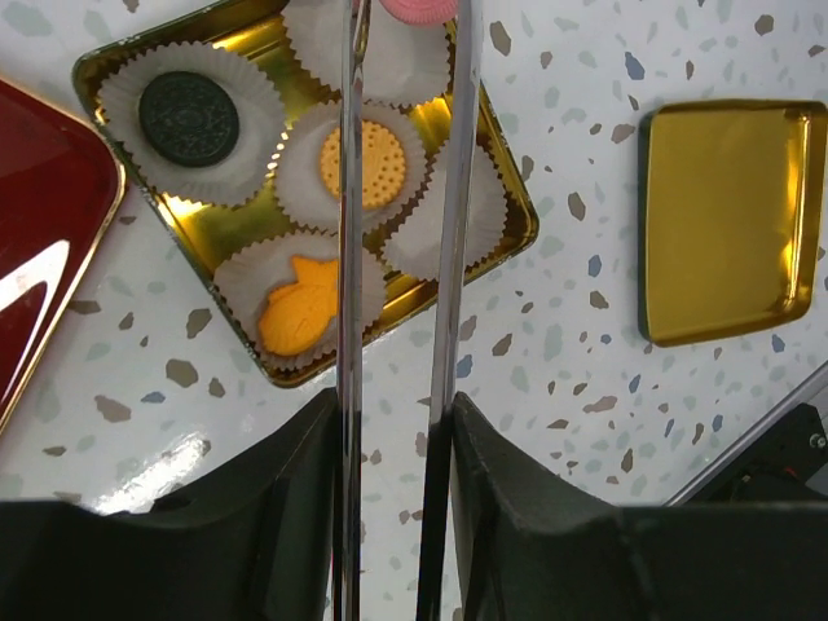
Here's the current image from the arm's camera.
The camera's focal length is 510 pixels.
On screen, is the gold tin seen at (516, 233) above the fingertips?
Yes.
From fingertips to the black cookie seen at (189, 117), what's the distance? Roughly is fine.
19cm.
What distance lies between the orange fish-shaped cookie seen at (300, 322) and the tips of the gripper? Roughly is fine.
14cm.
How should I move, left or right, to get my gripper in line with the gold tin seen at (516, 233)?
Right.
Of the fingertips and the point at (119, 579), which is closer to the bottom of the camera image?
The point at (119, 579).
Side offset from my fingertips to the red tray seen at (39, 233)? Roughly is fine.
18cm to the left.
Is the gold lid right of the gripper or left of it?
Right.
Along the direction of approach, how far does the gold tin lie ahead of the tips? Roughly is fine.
15cm.
